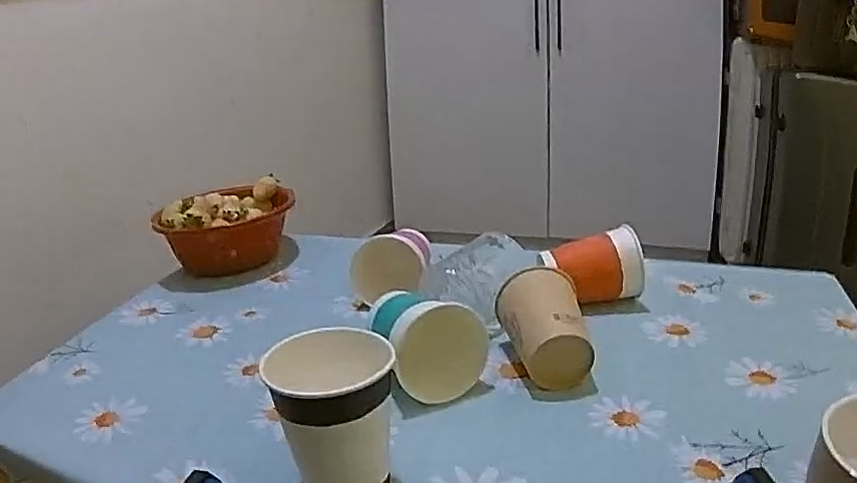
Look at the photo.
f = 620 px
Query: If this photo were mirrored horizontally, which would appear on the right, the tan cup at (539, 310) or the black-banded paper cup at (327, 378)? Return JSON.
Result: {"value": "the black-banded paper cup"}
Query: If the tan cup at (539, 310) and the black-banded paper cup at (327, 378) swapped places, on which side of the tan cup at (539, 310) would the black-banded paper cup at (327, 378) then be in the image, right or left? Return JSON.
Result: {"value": "right"}
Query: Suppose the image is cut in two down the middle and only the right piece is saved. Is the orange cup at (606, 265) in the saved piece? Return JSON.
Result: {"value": "yes"}
